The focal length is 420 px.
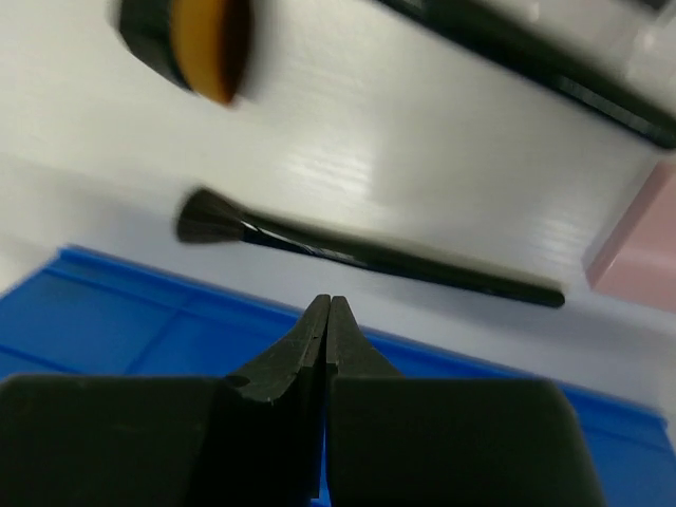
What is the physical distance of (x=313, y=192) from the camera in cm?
17.7

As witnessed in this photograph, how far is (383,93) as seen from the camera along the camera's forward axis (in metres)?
0.146

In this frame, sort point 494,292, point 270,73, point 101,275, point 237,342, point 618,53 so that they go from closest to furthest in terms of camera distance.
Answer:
point 618,53 < point 270,73 < point 494,292 < point 237,342 < point 101,275

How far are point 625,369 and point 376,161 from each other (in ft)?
0.498

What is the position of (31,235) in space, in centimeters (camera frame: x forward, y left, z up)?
(23.8, 18.4, 0.9)

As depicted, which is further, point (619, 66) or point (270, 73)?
point (270, 73)

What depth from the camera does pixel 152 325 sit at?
0.199m

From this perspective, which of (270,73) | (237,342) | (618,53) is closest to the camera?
(618,53)

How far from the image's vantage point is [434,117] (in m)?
0.147

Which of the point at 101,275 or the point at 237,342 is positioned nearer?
the point at 237,342

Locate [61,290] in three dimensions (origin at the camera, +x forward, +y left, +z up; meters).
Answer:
(0.208, 0.145, -0.021)

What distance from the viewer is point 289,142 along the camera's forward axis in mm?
166

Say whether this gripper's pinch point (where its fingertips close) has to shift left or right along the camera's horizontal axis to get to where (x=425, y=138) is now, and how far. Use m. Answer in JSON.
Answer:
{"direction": "right", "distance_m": 0.034}

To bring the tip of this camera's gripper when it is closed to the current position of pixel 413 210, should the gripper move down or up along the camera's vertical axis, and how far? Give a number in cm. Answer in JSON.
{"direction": "up", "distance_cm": 3.5}

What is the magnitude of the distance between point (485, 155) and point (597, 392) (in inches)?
5.47

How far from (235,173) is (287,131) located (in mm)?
34

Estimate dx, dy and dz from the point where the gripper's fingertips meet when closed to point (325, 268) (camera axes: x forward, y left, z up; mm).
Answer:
(50, 4, 10)

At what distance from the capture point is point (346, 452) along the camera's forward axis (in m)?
0.030

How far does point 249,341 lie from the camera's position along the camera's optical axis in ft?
0.663

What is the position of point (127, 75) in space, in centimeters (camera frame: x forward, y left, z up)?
(16.6, 8.9, 7.1)

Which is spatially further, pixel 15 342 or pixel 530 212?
pixel 15 342

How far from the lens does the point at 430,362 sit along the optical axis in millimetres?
208

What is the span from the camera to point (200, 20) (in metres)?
0.124

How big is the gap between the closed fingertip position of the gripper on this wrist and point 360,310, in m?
0.063

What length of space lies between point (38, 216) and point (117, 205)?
0.059m

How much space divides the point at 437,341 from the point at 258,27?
16.0 cm

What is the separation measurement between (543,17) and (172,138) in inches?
5.77
